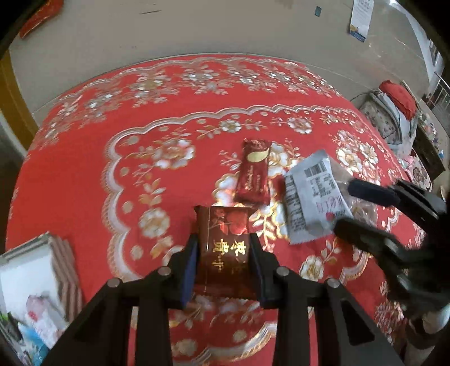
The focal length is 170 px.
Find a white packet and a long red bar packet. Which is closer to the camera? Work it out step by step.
White packet: at (312, 194), depth ≈ 13.7 cm
Long red bar packet: at (253, 171), depth ≈ 16.5 cm
Compare the depths: 13.7 < 16.5
Answer: white packet
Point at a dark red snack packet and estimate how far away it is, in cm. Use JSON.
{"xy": [225, 239], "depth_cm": 10.8}
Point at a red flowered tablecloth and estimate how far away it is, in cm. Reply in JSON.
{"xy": [112, 174], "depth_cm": 16.1}
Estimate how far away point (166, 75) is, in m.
0.286
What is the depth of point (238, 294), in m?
0.096
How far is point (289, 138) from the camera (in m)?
0.220
